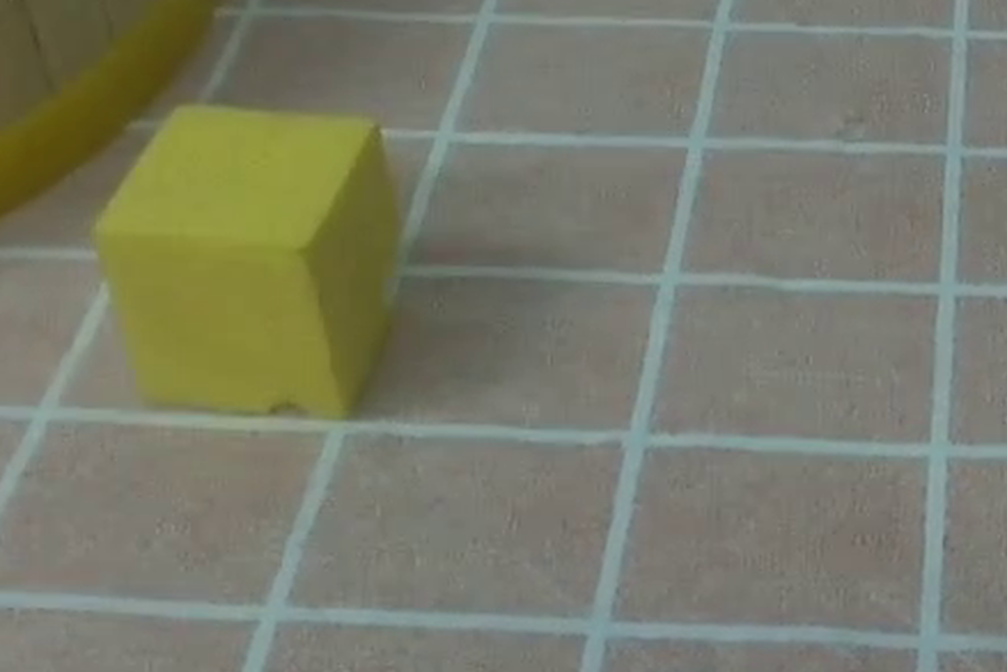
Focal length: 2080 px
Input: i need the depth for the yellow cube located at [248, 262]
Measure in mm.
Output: 317
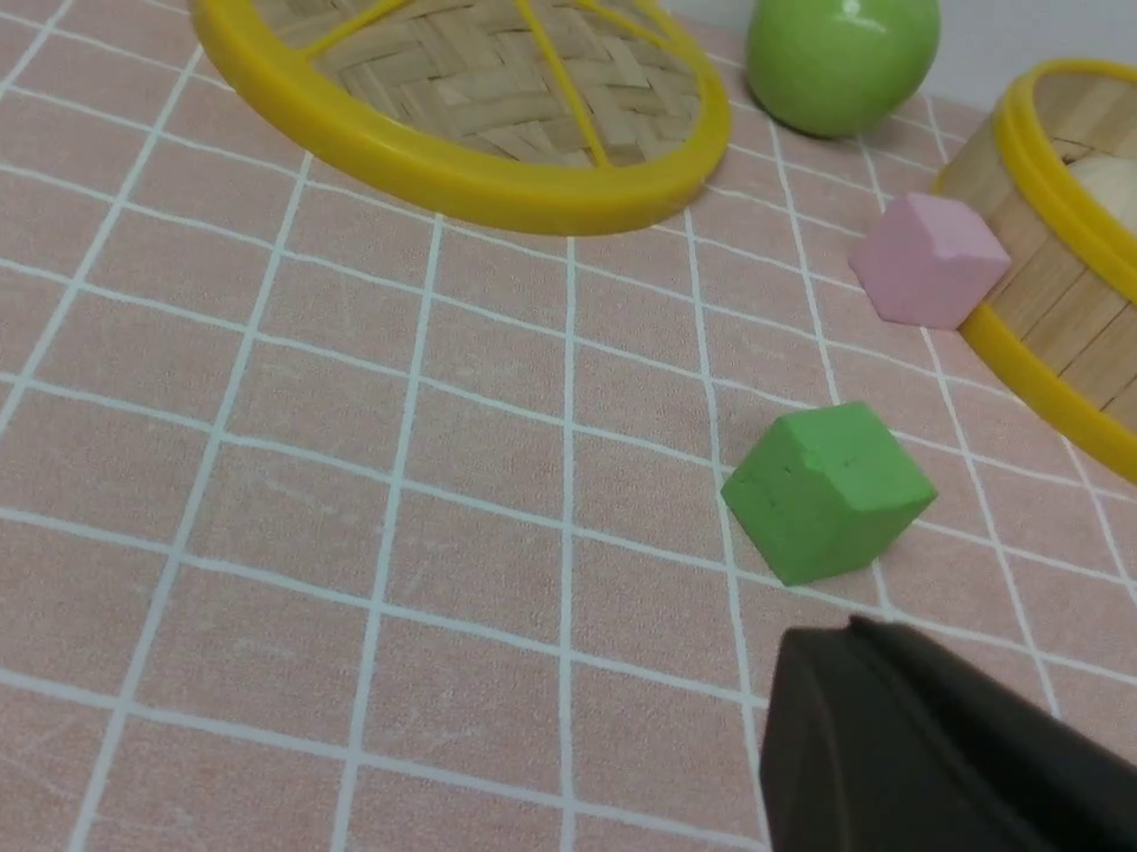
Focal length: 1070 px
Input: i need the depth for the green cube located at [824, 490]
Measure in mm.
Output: 272
